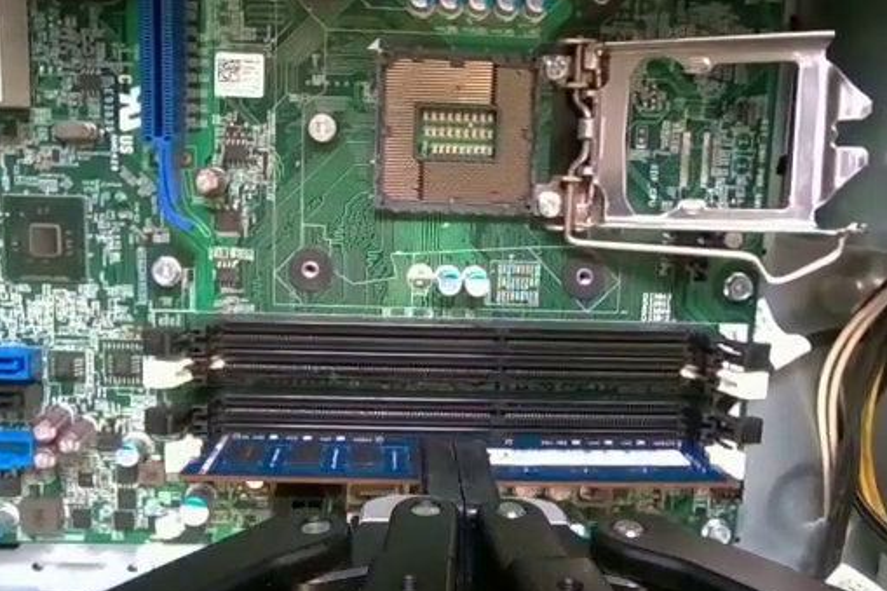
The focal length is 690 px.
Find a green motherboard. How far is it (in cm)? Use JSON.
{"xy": [298, 229], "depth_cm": 18.7}
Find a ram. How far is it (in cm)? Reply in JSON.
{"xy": [309, 459], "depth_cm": 17.6}
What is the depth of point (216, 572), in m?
0.096
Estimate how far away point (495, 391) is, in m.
0.188
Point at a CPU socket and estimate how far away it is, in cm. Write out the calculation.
Pixel: (457, 128)
Opposite edges: (453, 212), (458, 55)
Apparent span = sqrt((458 - 453)**2 + (212 - 55)**2) = 157 px
True span ~ 4.1 cm
Distance = focal length * true span / apparent span = 690 * 4.1 / 157 = 18.0 cm
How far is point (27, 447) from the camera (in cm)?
18.9
